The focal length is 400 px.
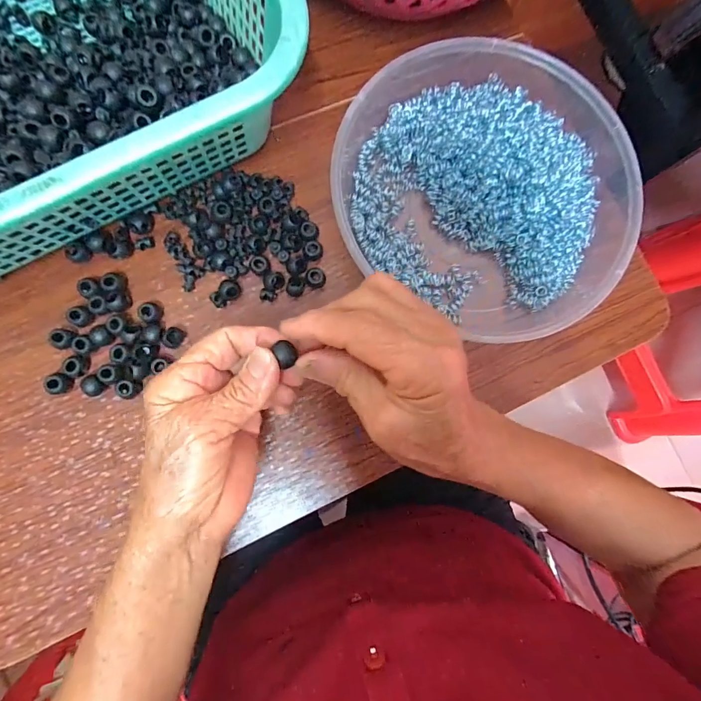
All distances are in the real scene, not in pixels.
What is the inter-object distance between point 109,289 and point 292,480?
0.19 metres

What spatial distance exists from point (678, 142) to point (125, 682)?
0.62m

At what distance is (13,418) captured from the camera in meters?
0.29

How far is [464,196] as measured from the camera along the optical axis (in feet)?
1.02

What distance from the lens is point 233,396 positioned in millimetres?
203

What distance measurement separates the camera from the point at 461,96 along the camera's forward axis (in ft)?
1.04

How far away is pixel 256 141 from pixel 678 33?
0.42 meters

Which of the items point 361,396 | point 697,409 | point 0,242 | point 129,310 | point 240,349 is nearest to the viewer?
point 361,396

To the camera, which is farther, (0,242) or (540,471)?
(0,242)

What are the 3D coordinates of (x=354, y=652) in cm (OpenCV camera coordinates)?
(0.2, 18.2, 24.0)

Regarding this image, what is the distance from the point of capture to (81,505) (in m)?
0.28

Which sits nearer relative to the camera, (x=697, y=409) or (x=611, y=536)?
(x=611, y=536)

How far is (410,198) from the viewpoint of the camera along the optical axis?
32.6 centimetres

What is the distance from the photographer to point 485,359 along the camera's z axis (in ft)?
1.03

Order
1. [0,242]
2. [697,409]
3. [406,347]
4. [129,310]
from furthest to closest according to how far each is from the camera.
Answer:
[697,409] > [129,310] > [0,242] > [406,347]

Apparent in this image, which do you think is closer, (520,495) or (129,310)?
(520,495)

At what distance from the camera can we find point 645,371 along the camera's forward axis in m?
0.77

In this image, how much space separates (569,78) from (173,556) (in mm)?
416

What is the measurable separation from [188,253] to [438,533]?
303 mm

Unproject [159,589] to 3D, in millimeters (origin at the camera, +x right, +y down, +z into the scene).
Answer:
(-98, 122, 203)

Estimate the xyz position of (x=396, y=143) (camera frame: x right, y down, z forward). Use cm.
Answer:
(3.6, -16.4, 31.5)

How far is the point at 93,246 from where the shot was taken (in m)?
0.29

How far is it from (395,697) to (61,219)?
0.35 m
